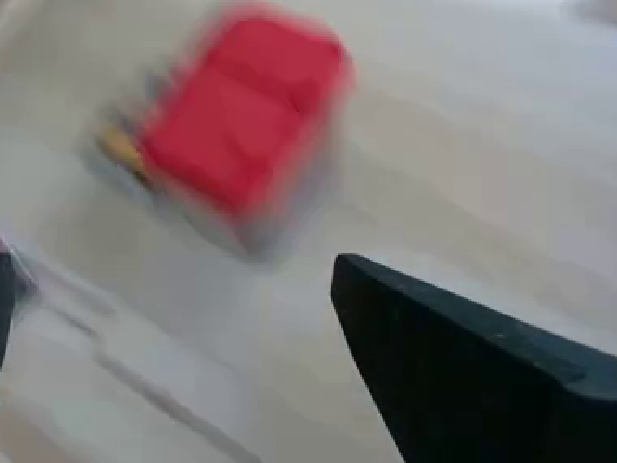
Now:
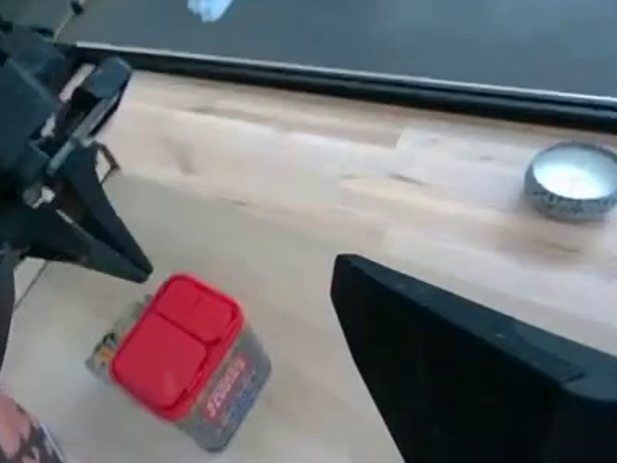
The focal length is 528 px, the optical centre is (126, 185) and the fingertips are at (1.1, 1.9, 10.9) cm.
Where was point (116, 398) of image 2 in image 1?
[121, 201]
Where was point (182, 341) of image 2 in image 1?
[253, 104]
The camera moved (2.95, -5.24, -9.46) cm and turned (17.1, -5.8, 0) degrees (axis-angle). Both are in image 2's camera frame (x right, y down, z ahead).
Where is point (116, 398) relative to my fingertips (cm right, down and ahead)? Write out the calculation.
In image 1: (121, 201)
Lens distortion: small
Corrected for the turn = (121, 201) rotated by (-17.1, 5.8, 0) degrees = (176, 366)
Disparity in x = 176 - 116 = 60 px
Pixels from centre = 176 - 126 = 50 px
Depth = (focal length * move right - pixels from centre * move ahead) / disparity = (528 * 2.95 - 50 * (-9.46)) / 60 = (1557.6 - (-473)) / 60 = 2030.6 / 60 = 33.8 cm
Right of the camera = (x - centre x) * depth / focal length = (116 - 126) * 33.8 / 528 = -0.6 cm
Down from the camera = (y - centre y) * depth / focal length = (398 - 185) * 33.8 / 528 = 13.6 cm
From the fingertips = (right, down, depth) - fingertips = (-0.6, 13.6, 33.8) - (1.1, 1.9, 10.9) = (-1.7, 11.7, 22.9) cm
Between the fingers? no
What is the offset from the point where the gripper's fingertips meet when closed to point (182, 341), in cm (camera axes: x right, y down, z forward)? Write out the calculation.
In image 1: (253, 104)
Lens distortion: small
Corrected for the turn = (253, 104) rotated by (-17.1, 5.8, 0) degrees = (311, 263)
Disparity in x = 311 - 182 = 129 px
Pixels from centre = 311 - 126 = 185 px
Depth = (focal length * move right - pixels from centre * move ahead) / disparity = (528 * 2.95 - 185 * (-9.46)) / 129 = (1557.6 - (-1750.1)) / 129 = 3307.7 / 129 = 25.6 cm
Right of the camera = (x - centre x) * depth / focal length = (182 - 126) * 25.6 / 528 = 2.7 cm
Down from the camera = (y - centre y) * depth / focal length = (341 - 185) * 25.6 / 528 = 7.6 cm
From the fingertips = (right, down, depth) - fingertips = (2.7, 7.6, 25.6) - (1.1, 1.9, 10.9) = (1.6, 5.7, 14.7) cm
Between the fingers? no
